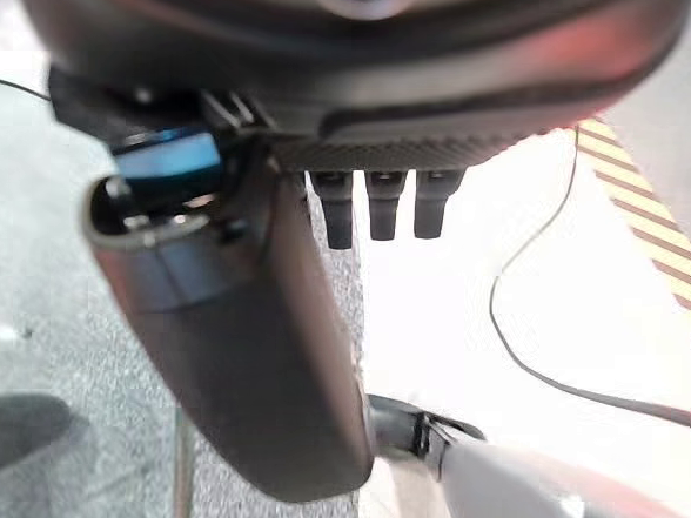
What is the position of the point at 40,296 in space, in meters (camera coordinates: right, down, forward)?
(-0.466, 0.058, 0.546)

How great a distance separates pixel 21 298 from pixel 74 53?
26.94 inches

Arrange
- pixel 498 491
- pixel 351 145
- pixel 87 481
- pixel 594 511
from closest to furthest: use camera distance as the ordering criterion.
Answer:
pixel 351 145 < pixel 594 511 < pixel 498 491 < pixel 87 481

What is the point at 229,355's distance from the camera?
60 mm

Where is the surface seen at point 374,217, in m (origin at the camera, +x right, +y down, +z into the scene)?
(0.013, -0.018, 0.158)

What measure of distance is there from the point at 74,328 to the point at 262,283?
24.61 inches

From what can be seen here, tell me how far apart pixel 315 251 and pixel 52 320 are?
645mm

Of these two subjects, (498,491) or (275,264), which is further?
(498,491)

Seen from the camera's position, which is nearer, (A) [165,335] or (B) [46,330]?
(A) [165,335]

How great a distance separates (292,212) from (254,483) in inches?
2.74

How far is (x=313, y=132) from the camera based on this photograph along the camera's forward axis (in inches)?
2.19

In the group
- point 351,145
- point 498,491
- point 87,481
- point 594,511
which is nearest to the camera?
point 351,145

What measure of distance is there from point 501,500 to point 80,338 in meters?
0.58

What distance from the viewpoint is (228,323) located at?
0.06m

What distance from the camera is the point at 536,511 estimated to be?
19.1 centimetres

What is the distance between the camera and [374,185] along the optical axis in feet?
0.46

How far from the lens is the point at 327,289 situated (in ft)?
0.25

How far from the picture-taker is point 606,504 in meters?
0.18

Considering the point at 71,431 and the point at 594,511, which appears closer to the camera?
the point at 594,511

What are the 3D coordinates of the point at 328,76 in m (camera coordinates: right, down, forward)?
(-0.002, -0.023, 0.046)

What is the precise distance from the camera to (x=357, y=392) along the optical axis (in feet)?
0.29

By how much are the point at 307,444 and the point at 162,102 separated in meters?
0.07

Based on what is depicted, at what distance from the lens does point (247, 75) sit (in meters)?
0.05
